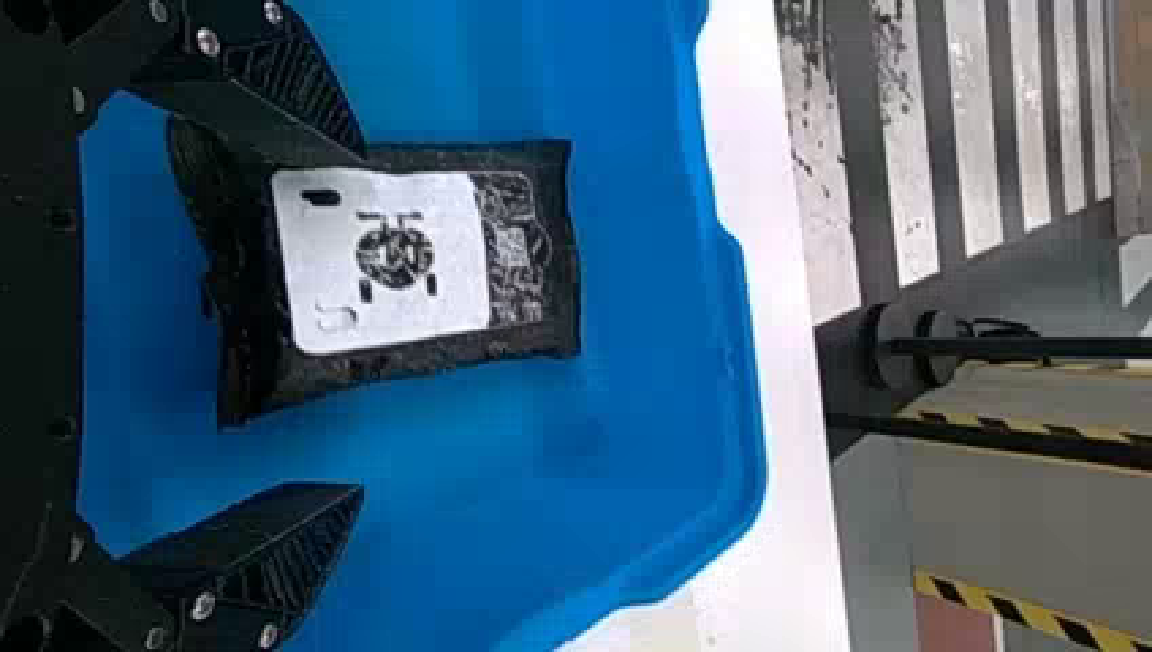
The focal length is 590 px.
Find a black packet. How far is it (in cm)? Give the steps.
Pixel: (408, 278)
Opposite edges: (211, 270), (566, 204)
Apparent size = √((566 − 211)² + (270 − 204)²) = 361 px
Actual size ≈ 12.8 cm
Depth = focal length × actual size / apparent size = 590 × 12.8 / 361 = 20.9 cm
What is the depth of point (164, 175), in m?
0.176
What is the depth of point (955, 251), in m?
2.626
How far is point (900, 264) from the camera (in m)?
2.261
